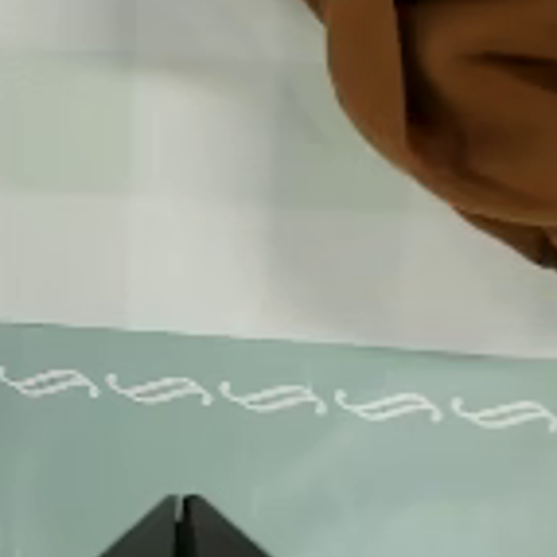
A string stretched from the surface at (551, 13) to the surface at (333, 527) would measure 0.167 metres.
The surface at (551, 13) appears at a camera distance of 0.248 metres.
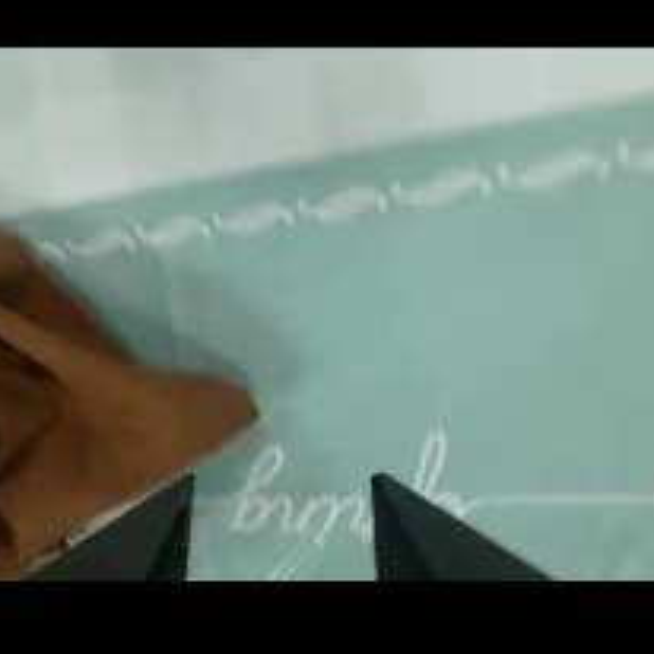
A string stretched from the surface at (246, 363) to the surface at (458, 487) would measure 0.096 metres.
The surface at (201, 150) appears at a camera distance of 0.282 metres.
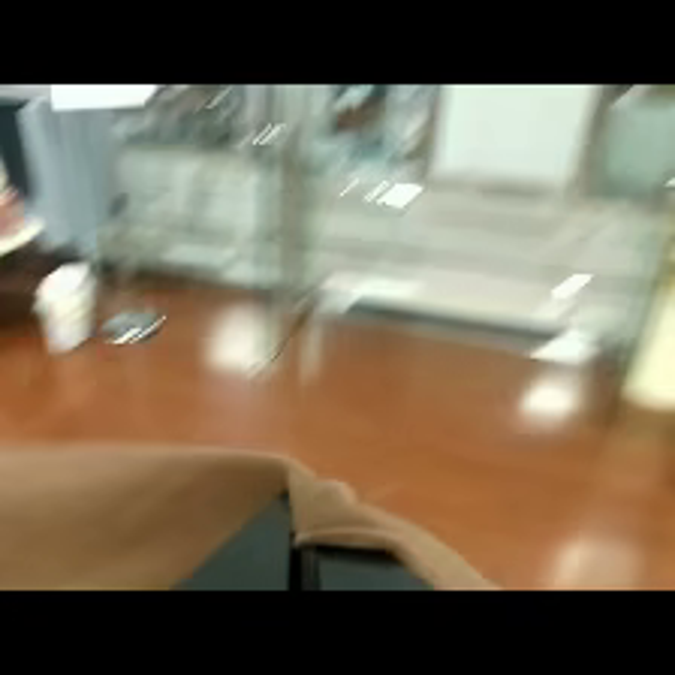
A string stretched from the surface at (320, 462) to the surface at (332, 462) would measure 0.019 metres.
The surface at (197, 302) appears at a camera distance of 1.572 metres.
